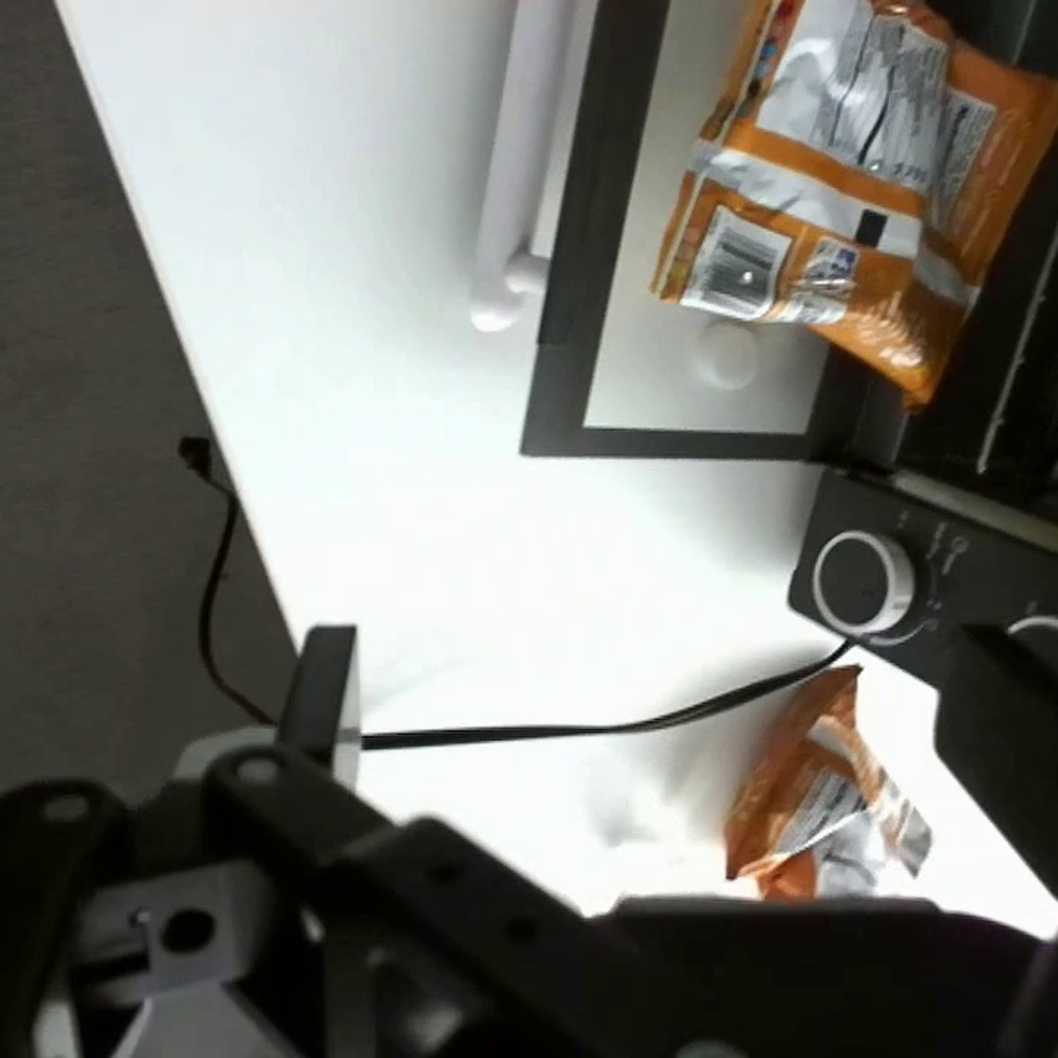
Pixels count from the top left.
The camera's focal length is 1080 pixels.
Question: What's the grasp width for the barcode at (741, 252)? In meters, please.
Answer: That'd be about 0.030m.

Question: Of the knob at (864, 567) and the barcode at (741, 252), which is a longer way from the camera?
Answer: The knob, it's more distant.

